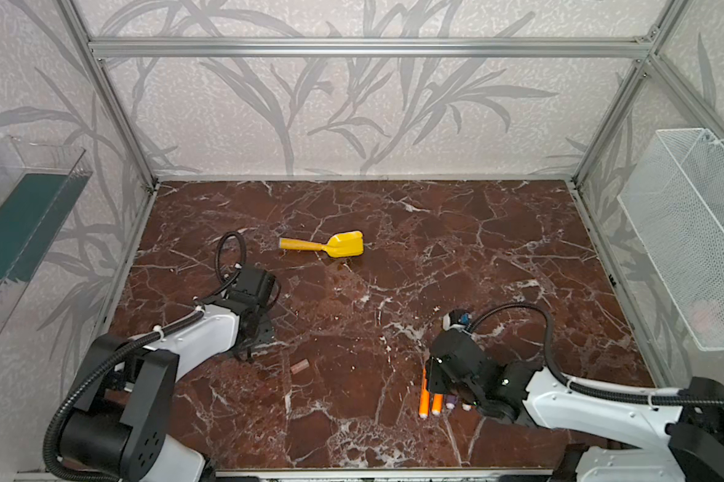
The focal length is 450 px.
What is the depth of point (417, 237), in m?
1.12
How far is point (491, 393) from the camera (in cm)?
63.9
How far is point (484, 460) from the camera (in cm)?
79.9
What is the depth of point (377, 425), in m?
0.83
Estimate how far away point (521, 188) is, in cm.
122.9
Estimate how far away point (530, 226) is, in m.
1.15
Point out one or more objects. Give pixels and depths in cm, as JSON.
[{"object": "yellow toy shovel", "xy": [345, 243], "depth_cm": 110.2}]
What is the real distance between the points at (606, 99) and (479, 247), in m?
0.47
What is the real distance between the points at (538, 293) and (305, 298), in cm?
52.5
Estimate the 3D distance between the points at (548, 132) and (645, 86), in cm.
22.9
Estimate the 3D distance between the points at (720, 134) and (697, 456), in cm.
62.0
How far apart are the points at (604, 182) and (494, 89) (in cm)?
40.4
